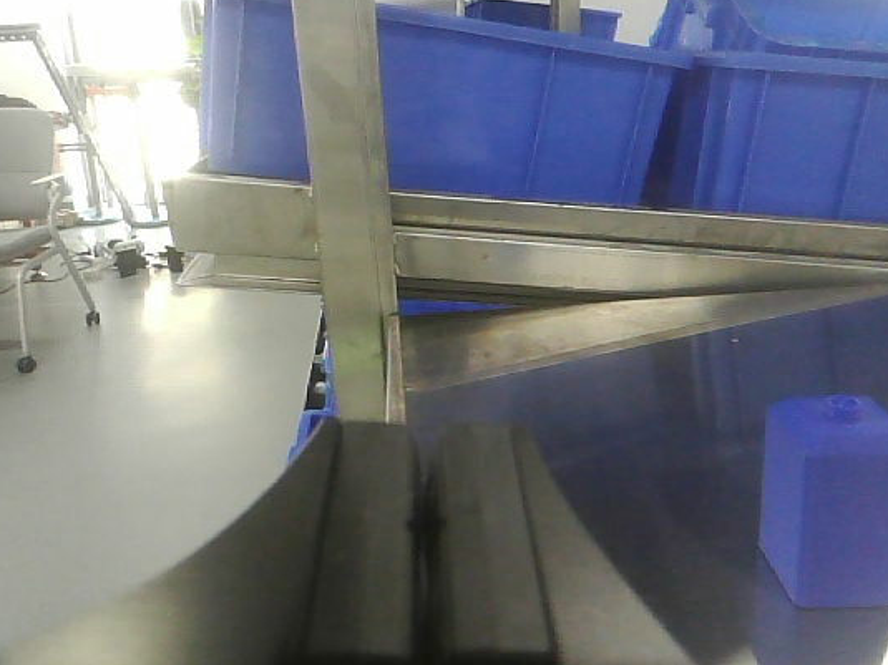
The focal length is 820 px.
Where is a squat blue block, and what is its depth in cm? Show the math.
Pixel: (840, 496)
Endpoints: (835, 608), (848, 396)
Apparent size = sqrt((848 - 835)**2 + (608 - 396)**2) = 212 px
True size ~ 8.0 cm
Distance = focal length * true size / apparent size = 820 * 8.0 / 212 = 30.9 cm
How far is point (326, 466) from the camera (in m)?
0.098
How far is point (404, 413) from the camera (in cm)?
51.3
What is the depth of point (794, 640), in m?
0.300
